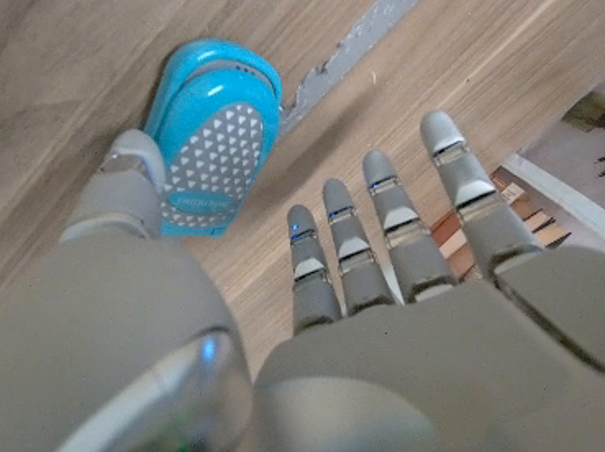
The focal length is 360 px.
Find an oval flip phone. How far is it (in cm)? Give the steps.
Location: (207, 140)
Edge pixels: (147, 122), (265, 161)
Size in the image = √((265 − 147)² + (161 − 122)²) = 124 px
Physical size ≈ 5.1 cm
Depth = focal length × physical size / size in the image = 360 × 5.1 / 124 = 14.8 cm
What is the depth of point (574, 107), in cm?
37.8
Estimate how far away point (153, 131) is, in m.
0.142
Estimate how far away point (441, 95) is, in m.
0.257
